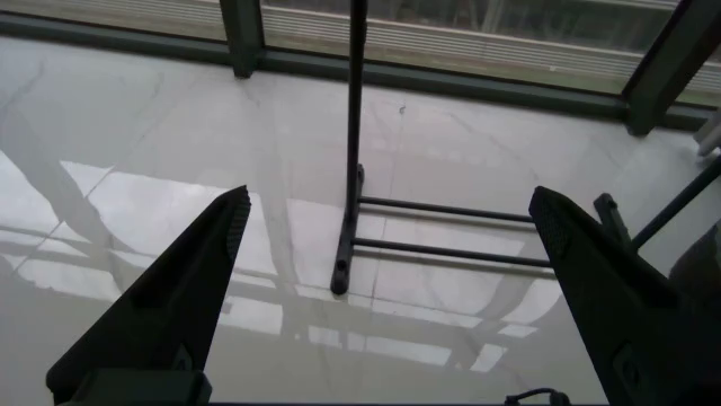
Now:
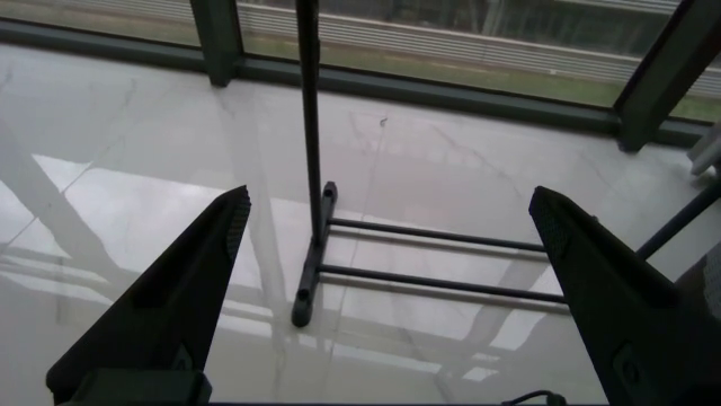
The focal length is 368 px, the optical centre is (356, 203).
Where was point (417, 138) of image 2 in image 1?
[435, 124]
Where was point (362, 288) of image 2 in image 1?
[393, 259]
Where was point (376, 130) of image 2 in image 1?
[396, 117]
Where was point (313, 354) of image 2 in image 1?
[353, 319]
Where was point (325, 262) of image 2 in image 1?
[357, 236]
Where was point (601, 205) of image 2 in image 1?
[612, 186]
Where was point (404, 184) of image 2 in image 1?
[426, 166]
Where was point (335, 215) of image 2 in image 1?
[364, 194]
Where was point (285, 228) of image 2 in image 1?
[317, 207]
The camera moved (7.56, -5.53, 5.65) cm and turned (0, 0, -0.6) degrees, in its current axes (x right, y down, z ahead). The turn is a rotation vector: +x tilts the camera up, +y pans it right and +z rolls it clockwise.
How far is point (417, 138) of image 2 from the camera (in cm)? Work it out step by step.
Match in image 1: (435, 124)
Lens distortion: small
With the camera's turn undone = (435, 124) rotated by (0, 0, 0.6) degrees = (436, 125)
Shift in x = 436 - 417 = 19 px
Pixels from centre = 436 - 356 = 80 px
Depth = (focal length · move right - pixels from centre · move ahead) / shift = (368 · 7.56 - 80 · 5.65) / 19 = (2782.08 - 452) / 19 = 2330.08 / 19 = 122.6 cm
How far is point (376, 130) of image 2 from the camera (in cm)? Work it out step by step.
Match in image 1: (396, 117)
Lens distortion: small
With the camera's turn undone = (396, 117) rotated by (0, 0, 0.6) degrees = (397, 117)
Shift in x = 397 - 376 = 21 px
Pixels from centre = 397 - 356 = 41 px
Depth = (focal length · move right - pixels from centre · move ahead) / shift = (368 · 7.56 - 41 · 5.65) / 21 = (2782.08 - 231.65) / 21 = 2550.43 / 21 = 121.4 cm
